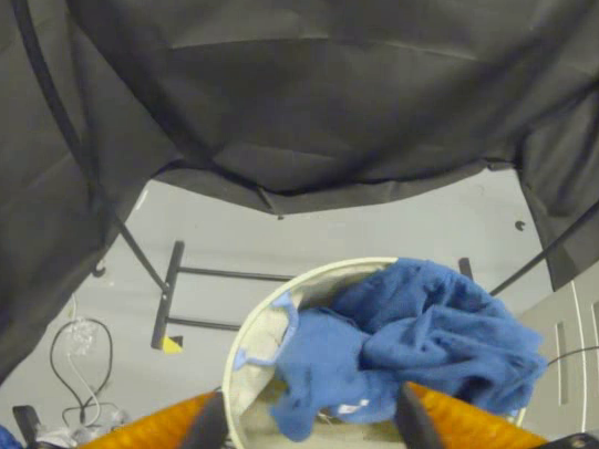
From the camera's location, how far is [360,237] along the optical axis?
3.290 feet

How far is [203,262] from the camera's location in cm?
94.6

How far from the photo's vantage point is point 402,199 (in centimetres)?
107.3

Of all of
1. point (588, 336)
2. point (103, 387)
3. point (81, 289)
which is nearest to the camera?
point (588, 336)

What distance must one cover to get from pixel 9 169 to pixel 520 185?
1.56 metres

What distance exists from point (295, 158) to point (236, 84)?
27.9 centimetres

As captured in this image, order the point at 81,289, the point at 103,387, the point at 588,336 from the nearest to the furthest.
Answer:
the point at 588,336 < the point at 103,387 < the point at 81,289

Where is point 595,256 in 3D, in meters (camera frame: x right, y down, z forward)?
(1.079, 0.140, 0.955)

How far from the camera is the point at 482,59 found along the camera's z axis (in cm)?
67.7

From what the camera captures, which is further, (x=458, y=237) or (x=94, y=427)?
(x=458, y=237)

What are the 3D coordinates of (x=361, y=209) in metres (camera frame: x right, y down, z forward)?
(0.187, -0.051, 1.053)

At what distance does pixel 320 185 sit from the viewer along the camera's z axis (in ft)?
3.28

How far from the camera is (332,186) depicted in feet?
3.30

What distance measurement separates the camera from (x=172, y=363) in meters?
0.79

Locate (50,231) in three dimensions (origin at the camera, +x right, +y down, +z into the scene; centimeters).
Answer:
(-63.4, 2.5, 73.8)

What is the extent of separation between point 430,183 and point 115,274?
993 mm

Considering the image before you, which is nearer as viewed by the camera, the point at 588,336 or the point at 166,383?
the point at 588,336

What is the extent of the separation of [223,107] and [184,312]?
0.61m

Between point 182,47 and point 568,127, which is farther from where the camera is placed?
point 568,127

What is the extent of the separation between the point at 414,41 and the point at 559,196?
2.923 ft

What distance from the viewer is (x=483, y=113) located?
80.3 centimetres

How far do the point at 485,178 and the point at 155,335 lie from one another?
48.26 inches

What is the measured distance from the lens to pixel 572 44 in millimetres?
593
